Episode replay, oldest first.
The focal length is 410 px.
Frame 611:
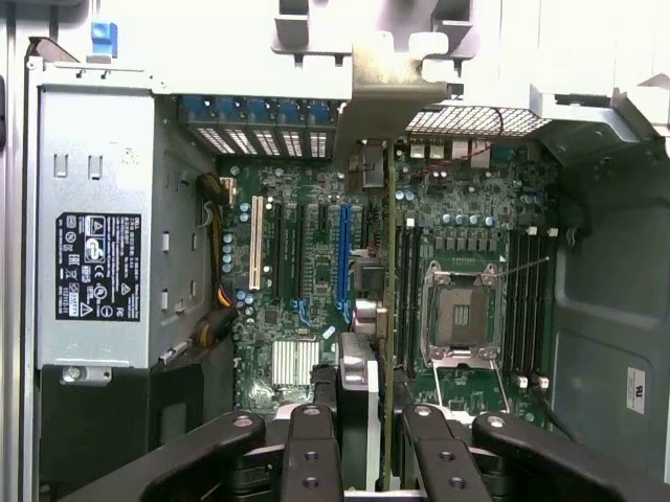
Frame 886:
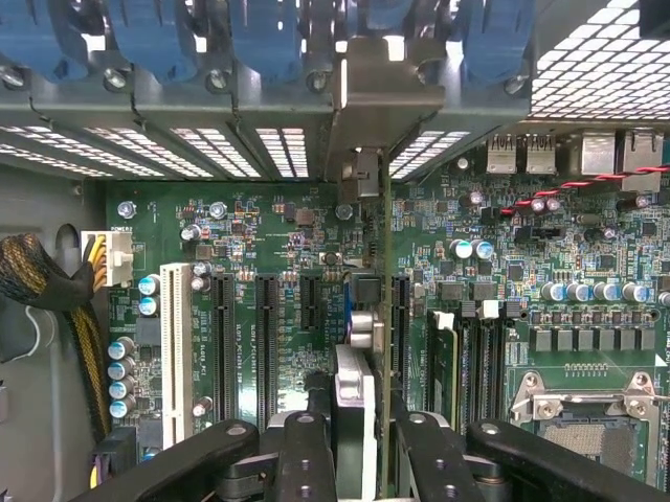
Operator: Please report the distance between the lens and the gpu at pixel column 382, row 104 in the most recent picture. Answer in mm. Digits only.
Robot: 84
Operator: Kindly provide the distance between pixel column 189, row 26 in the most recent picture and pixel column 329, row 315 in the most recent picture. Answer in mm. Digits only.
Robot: 142
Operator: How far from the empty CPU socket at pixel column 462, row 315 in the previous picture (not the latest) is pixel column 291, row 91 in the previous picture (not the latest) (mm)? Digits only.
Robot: 265
